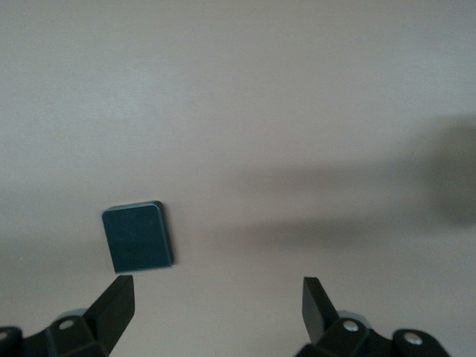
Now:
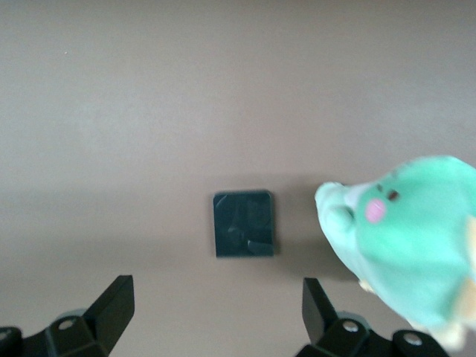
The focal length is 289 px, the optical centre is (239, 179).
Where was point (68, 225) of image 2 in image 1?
[210, 190]
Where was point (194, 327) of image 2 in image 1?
[349, 286]
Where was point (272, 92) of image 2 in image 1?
[440, 24]
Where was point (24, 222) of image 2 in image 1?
[159, 190]
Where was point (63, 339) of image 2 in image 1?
on the gripper
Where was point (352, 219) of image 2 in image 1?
out of view
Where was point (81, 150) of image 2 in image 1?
[223, 103]
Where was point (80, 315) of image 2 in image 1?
on the gripper
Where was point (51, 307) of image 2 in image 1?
[192, 280]
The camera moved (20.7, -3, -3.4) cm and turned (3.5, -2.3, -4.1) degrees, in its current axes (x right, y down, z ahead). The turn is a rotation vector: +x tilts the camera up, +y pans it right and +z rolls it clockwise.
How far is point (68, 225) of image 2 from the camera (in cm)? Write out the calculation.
Same point in image 1: (210, 190)
Lens distortion: small
With the camera's turn undone = (210, 190) rotated by (-3.5, 2.3, 4.1) degrees = (220, 206)
Parallax in x = 220 - 68 = 152 px
Pixels from centre = 220 - 239 = -19 px
Depth = (focal length * move right - pixels from centre * move ahead) / parallax = (289 * 20.7 - (-19) * (-3.4)) / 152 = (5982.3 - 64.6) / 152 = 5917.7 / 152 = 38.9 cm
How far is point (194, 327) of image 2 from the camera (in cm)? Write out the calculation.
Same point in image 1: (349, 286)
Lens distortion: small
With the camera's turn undone = (349, 286) rotated by (-3.5, 2.3, 4.1) degrees = (357, 317)
Parallax in x = 357 - 194 = 163 px
Pixels from centre = 357 - 239 = 118 px
Depth = (focal length * move right - pixels from centre * move ahead) / parallax = (289 * 20.7 - 118 * (-3.4)) / 163 = (5982.3 - (-401.2)) / 163 = 6383.5 / 163 = 39.2 cm
